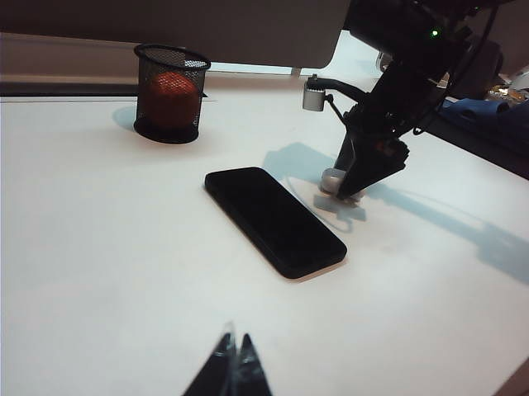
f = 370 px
Give the lateral move that would center the gripper on the phone at (300, 247). Answer: 3.3cm right
